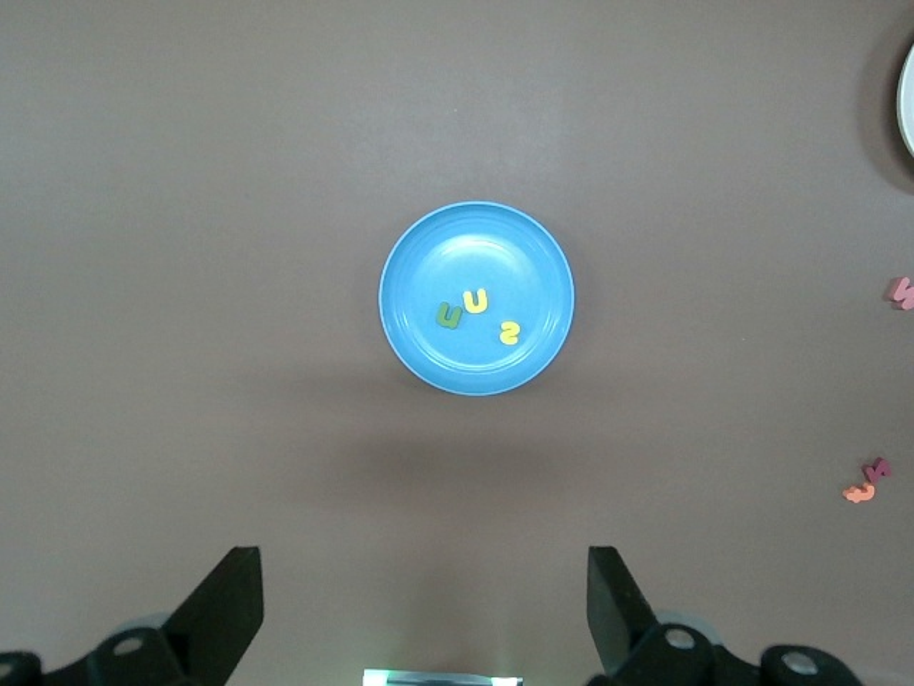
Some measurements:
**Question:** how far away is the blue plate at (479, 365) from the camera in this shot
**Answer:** Roughly 58.9 cm.

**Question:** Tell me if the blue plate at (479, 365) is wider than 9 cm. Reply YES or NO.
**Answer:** YES

